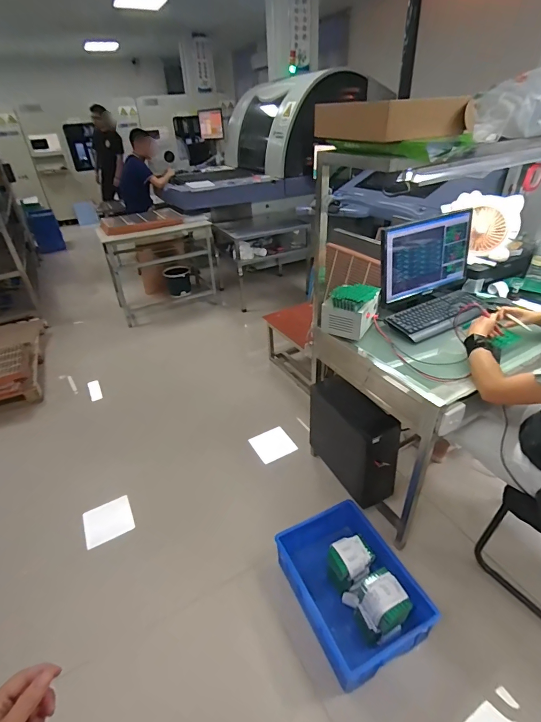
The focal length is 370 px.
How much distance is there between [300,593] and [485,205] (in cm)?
164.5

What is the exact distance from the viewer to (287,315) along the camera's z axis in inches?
94.40

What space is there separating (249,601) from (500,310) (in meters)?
1.452

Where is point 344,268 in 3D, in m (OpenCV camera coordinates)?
(0.453, -0.571, 2.267)

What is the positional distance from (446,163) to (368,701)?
5.047 ft

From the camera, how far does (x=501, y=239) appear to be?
1500 millimetres

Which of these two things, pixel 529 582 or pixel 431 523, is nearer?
pixel 529 582

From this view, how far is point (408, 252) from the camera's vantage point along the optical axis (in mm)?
1334

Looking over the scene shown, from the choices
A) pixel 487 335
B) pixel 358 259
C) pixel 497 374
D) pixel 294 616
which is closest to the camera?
pixel 497 374

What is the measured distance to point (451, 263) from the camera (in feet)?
4.770

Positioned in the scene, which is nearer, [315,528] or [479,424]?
[479,424]

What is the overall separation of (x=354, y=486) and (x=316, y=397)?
0.372 meters

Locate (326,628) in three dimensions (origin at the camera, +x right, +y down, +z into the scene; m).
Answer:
(0.181, 0.857, 1.181)

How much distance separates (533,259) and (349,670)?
1680 millimetres

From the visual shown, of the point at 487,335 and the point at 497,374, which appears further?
the point at 487,335

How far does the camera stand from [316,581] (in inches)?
51.37

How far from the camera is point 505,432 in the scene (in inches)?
45.76

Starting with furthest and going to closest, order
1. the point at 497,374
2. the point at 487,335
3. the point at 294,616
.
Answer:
the point at 294,616, the point at 487,335, the point at 497,374

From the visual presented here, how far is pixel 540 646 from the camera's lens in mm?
1260

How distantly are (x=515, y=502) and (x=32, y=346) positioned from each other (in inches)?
102.14

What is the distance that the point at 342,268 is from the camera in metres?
2.276

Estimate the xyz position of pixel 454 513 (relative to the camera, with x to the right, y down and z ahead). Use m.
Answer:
(0.780, 0.646, 1.562)

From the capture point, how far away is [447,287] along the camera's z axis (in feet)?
4.974
